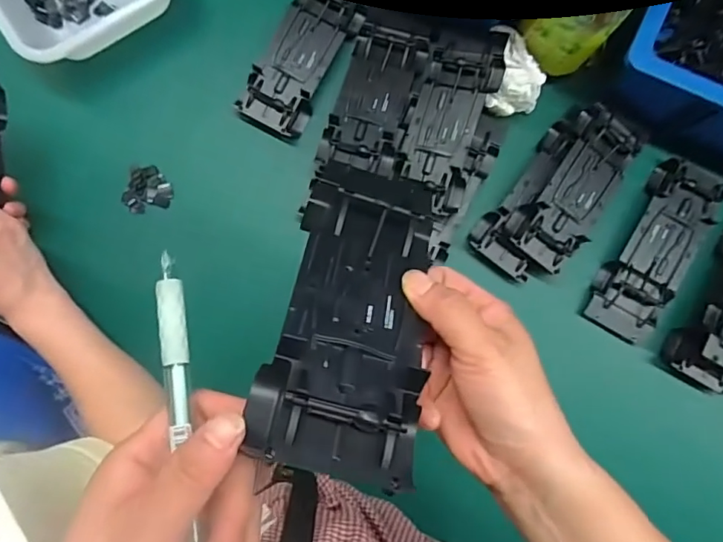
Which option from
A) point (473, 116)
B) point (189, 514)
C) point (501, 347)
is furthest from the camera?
point (473, 116)

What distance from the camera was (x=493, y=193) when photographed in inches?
22.18

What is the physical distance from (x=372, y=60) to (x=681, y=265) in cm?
39.0

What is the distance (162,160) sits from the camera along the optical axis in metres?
0.560

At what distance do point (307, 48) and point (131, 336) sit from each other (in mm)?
357

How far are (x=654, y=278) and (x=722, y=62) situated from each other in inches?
9.06

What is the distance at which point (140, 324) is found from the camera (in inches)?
21.26

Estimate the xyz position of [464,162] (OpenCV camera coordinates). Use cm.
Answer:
(10.5, -11.0, 52.2)

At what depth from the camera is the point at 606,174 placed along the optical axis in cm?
53.5

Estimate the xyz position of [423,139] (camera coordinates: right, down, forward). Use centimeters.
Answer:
(6.5, -13.6, 53.2)

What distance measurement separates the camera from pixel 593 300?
0.547m

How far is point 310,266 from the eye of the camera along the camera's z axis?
265 millimetres

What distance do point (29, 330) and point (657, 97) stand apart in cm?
64.8

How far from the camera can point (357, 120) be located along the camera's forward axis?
528 millimetres

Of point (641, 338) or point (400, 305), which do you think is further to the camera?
point (641, 338)

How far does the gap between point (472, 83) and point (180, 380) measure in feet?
1.421

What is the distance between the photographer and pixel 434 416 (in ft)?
0.827

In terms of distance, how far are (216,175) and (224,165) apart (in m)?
0.014

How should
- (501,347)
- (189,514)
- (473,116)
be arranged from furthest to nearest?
(473,116)
(501,347)
(189,514)

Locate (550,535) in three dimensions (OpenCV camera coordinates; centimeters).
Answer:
(9.6, 13.4, 26.1)

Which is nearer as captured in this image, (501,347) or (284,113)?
(501,347)

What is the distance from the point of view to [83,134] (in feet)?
1.807

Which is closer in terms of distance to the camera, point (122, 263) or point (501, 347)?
point (501, 347)
